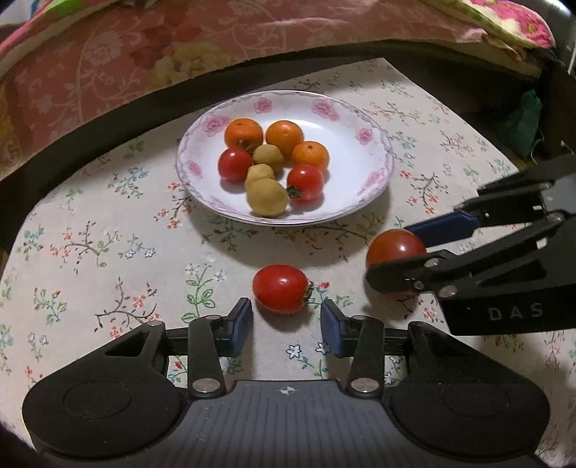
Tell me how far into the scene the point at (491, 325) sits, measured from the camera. 6.9 centimetres
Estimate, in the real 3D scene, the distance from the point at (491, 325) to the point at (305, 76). 34.1 centimetres
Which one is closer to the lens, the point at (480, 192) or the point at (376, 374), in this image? the point at (376, 374)
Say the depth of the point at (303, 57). 28.1 centimetres
